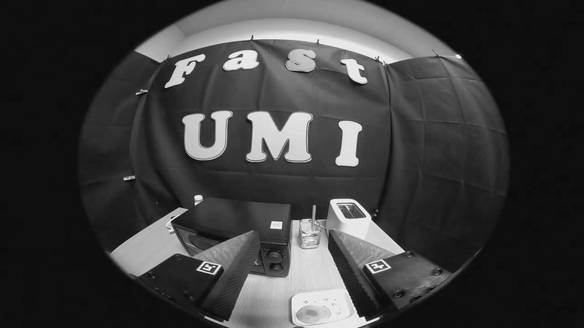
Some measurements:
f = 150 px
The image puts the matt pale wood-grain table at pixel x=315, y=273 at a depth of 35.2 cm.
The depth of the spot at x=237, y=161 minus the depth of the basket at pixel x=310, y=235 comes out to 26.7 cm.
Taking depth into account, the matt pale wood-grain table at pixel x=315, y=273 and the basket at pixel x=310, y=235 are 18.4 cm apart.
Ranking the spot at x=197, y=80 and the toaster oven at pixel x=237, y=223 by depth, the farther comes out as the spot at x=197, y=80.
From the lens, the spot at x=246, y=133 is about 76.8 cm away.
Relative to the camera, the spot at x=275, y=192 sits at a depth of 84.6 cm.
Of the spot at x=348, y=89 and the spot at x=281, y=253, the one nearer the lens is the spot at x=281, y=253.
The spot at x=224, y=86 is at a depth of 68.9 cm.
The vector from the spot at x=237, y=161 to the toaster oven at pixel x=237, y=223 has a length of 51.6 cm.
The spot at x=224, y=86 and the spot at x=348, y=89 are 79.1 cm apart.
